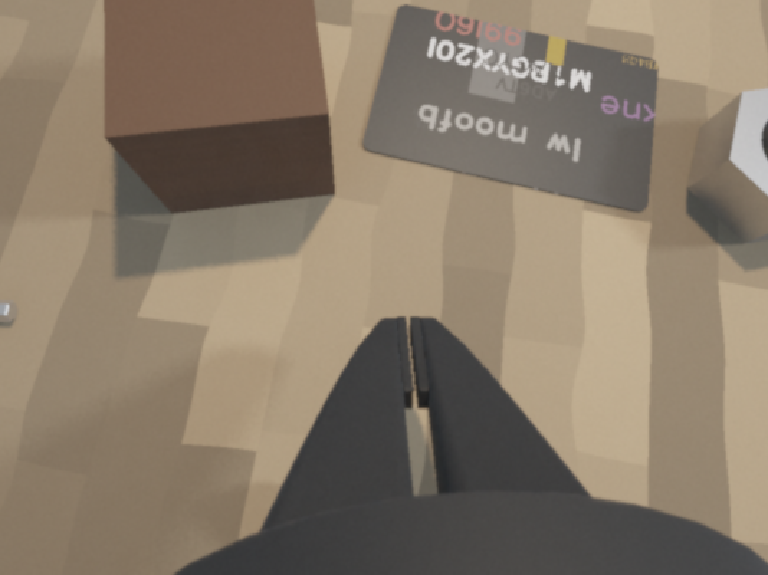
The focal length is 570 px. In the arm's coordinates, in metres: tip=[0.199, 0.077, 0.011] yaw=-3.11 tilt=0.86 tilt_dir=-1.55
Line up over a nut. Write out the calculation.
Nut: at (750, 180)
Spot straight below the gripper: (398, 339)
Error right in the image: about 0.092 m
Error up in the image: about 0.038 m
Image right, in the arm's axes = (cos(yaw), sin(yaw)) = (cos(-3.11), sin(-3.11)) = (-1.000, -0.032)
Image up, in the arm's axes = (-sin(yaw), cos(yaw)) = (0.032, -1.000)
Move = error right * image right + error up * image up = 0.092 * (-1.000, -0.032) + 0.038 * (0.032, -1.000) = (-0.091, -0.041) m
Target = tip + move = (0.199, 0.077) + (-0.091, -0.041) = (0.108, 0.036) m
Distance to move = sqrt((-0.091)^2 + (-0.041)^2) = 0.100 m
Already lined up (within 0.02 m)? 0.100 >= 0.02, so no
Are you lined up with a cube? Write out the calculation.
Cube: at (216, 75)
Spot straight below the gripper: (398, 339)
Error right in the image: about -0.041 m
Error up in the image: about 0.050 m
Image right, in the arm's axes = (cos(yaw), sin(yaw)) = (cos(-3.11), sin(-3.11)) = (-1.000, -0.032)
Image up, in the arm's axes = (-sin(yaw), cos(yaw)) = (0.032, -1.000)
Move = error right * image right + error up * image up = -0.041 * (-1.000, -0.032) + 0.050 * (0.032, -1.000) = (0.043, -0.049) m
Target = tip + move = (0.199, 0.077) + (0.043, -0.049) = (0.242, 0.028) m
Distance to move = sqrt(0.043^2 + (-0.049)^2) = 0.065 m
Lined up (within 0.02 m)? 0.065 >= 0.02, so no
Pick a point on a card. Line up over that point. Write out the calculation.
Card: at (517, 108)
Spot straight below the gripper: (398, 339)
Error right in the image: about 0.038 m
Error up in the image: about 0.070 m
Image right, in the arm's axes = (cos(yaw), sin(yaw)) = (cos(-3.11), sin(-3.11)) = (-1.000, -0.032)
Image up, in the arm's axes = (-sin(yaw), cos(yaw)) = (0.032, -1.000)
Move = error right * image right + error up * image up = 0.038 * (-1.000, -0.032) + 0.070 * (0.032, -1.000) = (-0.036, -0.071) m
Target = tip + move = (0.199, 0.077) + (-0.036, -0.071) = (0.163, 0.006) m
Distance to move = sqrt((-0.036)^2 + (-0.071)^2) = 0.080 m
Already lined up (within 0.02 m)? 0.080 >= 0.02, so no
